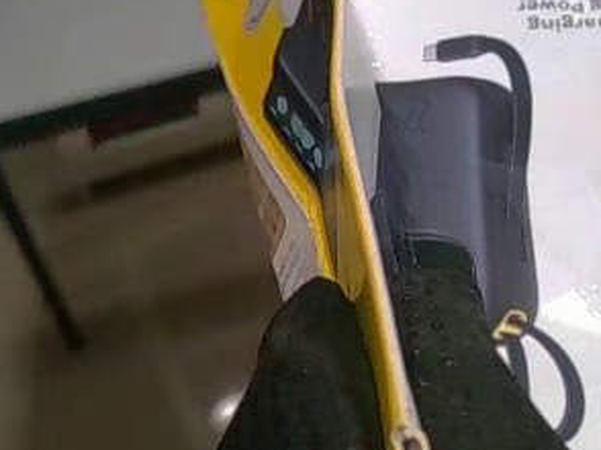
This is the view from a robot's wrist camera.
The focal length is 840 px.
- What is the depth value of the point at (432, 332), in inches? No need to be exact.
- 3 in
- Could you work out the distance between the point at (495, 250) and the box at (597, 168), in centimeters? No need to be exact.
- 2 cm
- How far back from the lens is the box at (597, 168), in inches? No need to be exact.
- 5 in
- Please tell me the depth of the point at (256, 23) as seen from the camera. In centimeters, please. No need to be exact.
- 13 cm
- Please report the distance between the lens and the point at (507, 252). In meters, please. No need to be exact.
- 0.11 m
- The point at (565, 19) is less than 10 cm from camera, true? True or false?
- false
